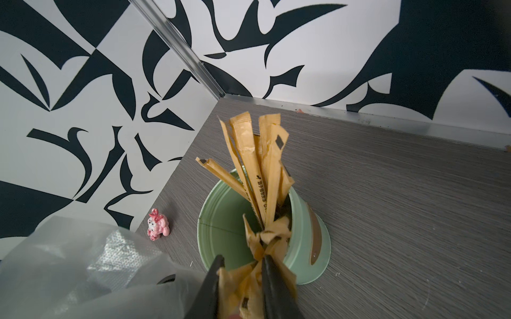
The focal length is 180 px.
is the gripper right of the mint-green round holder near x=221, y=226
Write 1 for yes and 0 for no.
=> 1
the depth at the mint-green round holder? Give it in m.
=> In this image, the depth of the mint-green round holder is roughly 0.211m.
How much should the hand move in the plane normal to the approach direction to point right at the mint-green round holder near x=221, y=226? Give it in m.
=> In the gripper frame, pointing the fingers straight at the mint-green round holder near x=221, y=226 calls for a shift of 0.031m to the left and 0.071m down.
